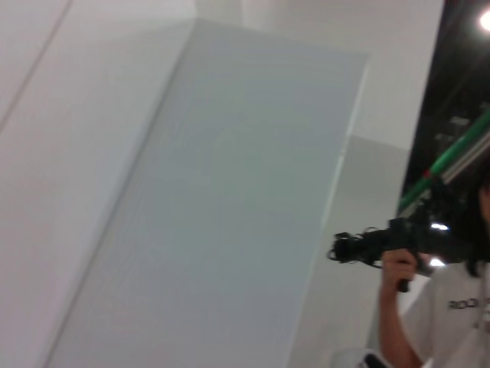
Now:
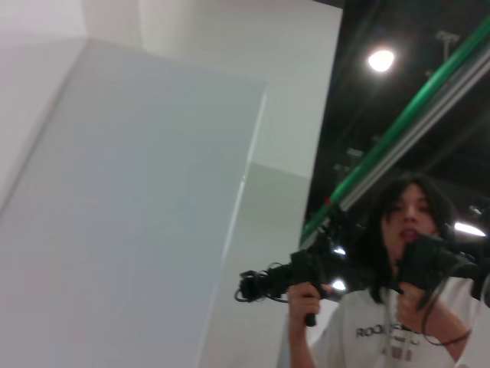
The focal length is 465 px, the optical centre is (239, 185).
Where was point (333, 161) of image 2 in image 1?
[435, 130]
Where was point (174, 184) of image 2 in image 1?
[276, 158]
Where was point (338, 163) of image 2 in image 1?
[441, 133]
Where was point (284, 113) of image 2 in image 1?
[383, 82]
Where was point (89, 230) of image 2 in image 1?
[200, 199]
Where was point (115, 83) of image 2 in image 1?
[222, 63]
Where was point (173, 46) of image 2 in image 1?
[270, 19]
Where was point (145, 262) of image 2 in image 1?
[249, 229]
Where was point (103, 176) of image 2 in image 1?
[212, 150]
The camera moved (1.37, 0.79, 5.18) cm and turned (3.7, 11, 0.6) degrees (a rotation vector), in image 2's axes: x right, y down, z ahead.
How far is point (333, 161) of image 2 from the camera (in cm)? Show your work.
Same point in image 1: (435, 130)
Lens distortion: small
Without the rotation = (435, 130) rotated by (-3.7, -11, -0.6) degrees = (335, 161)
Disparity in x = 335 − 333 = 2 px, too small to triangulate
Depth by eye ≈ 422.9 cm
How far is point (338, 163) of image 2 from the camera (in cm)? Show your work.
Same point in image 1: (441, 133)
Lens distortion: small
Without the rotation = (441, 133) rotated by (-3.7, -11, -0.6) degrees = (341, 164)
Disparity in x = 341 − 338 = 3 px, too small to triangulate
Depth by eye ≈ 414.3 cm
